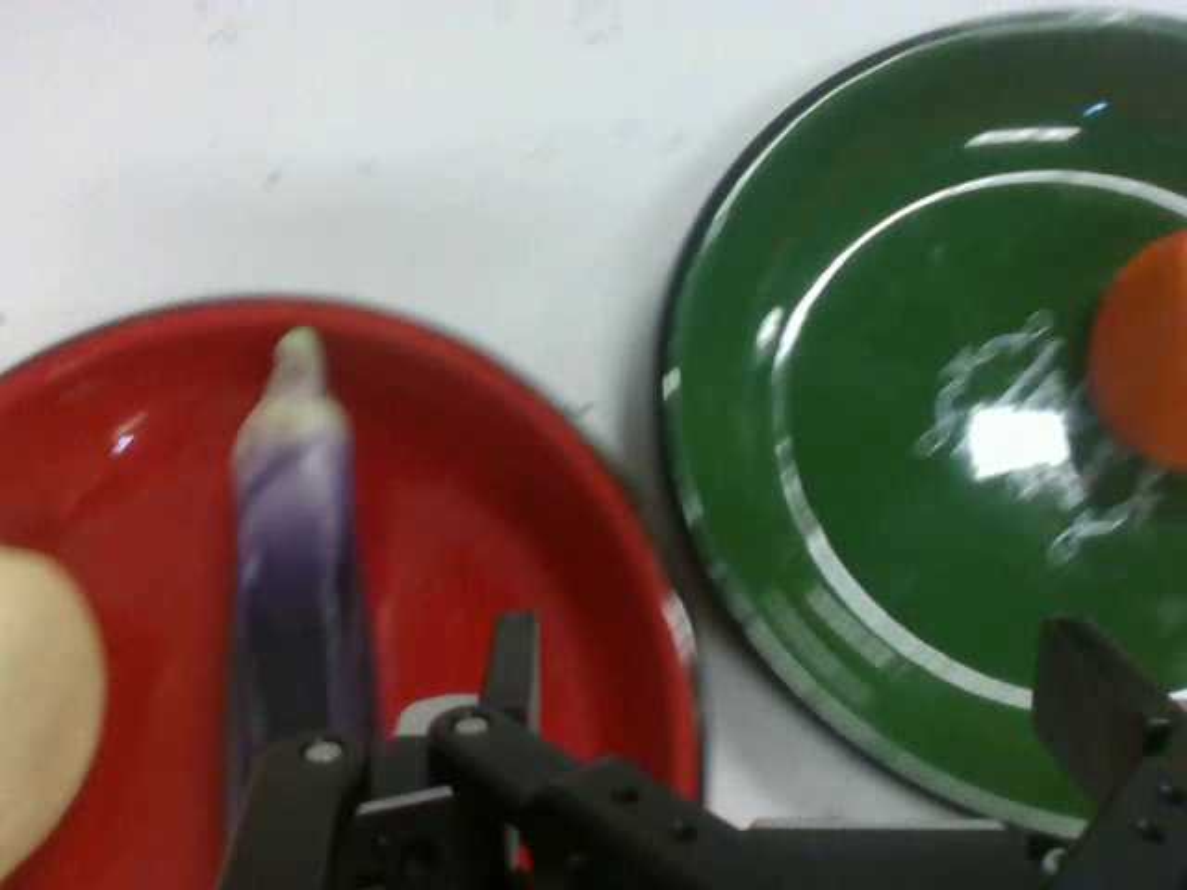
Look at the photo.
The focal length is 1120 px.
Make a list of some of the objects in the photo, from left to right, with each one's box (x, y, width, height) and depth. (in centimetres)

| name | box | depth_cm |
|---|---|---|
| red plate | [0, 300, 699, 590] | 30.5 |
| beige round object | [0, 547, 106, 334] | 26.9 |
| purple eggplant | [228, 328, 149, 492] | 27.0 |
| green plate | [660, 11, 527, 823] | 30.5 |
| orange round fruit | [1089, 230, 98, 241] | 28.3 |

